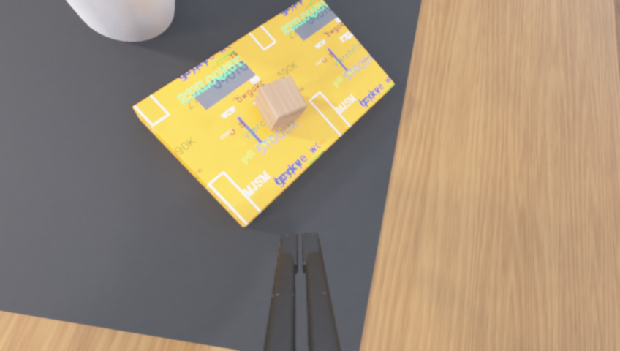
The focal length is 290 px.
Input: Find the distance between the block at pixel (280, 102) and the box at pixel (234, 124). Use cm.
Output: 3.2 cm
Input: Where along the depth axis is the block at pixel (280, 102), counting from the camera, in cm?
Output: 16.5 cm
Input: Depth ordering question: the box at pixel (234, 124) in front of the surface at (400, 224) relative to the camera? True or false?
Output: true
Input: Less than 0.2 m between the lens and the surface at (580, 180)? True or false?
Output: false
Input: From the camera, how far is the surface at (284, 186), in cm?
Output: 17.8 cm
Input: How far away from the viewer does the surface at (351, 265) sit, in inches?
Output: 8.0 in
